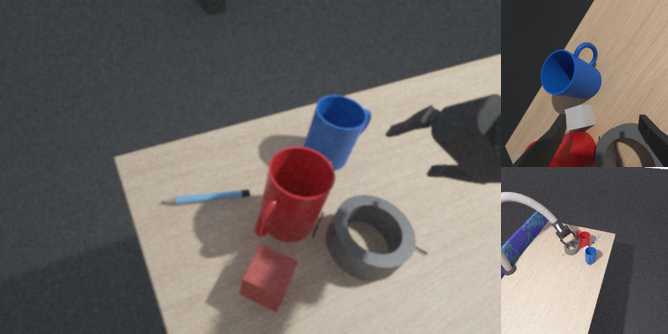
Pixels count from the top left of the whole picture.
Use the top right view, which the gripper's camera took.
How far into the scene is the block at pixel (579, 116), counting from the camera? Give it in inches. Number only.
10

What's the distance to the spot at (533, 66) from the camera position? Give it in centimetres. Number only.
170

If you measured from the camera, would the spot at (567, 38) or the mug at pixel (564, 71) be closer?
mug at pixel (564, 71)

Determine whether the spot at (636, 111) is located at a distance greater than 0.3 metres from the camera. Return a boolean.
false

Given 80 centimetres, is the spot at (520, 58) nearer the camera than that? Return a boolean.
false

